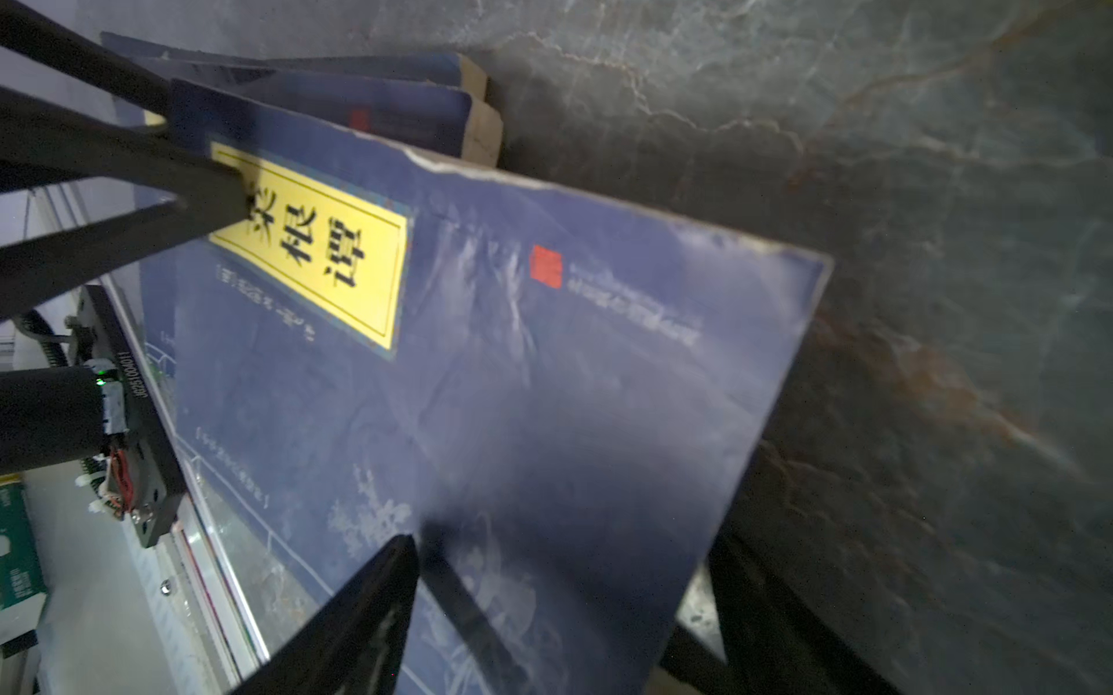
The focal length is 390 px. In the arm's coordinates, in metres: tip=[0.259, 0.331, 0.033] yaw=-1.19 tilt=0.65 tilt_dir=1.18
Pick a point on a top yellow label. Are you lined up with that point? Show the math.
Top yellow label: at (326, 242)
Spot straight below the gripper: (558, 558)
Gap right in the picture ≈ -0.059 m
Gap up in the picture ≈ 0.072 m
Picture right, in the arm's axes = (cos(yaw), sin(yaw)) = (cos(-1.19), sin(-1.19)) = (0.372, -0.928)
Picture up, in the arm's axes = (-sin(yaw), cos(yaw)) = (0.928, 0.372)
Move = gap right × picture right + gap up × picture up = -0.059 × (0.372, -0.928) + 0.072 × (0.928, 0.372) = (0.045, 0.082) m
New position = tip + move = (0.259, 0.331) + (0.045, 0.082) = (0.304, 0.413) m
Length of the move = √(0.045² + 0.082²) = 0.094 m
Lined up (within 0.02 m)? 0.094 ≥ 0.02, so no
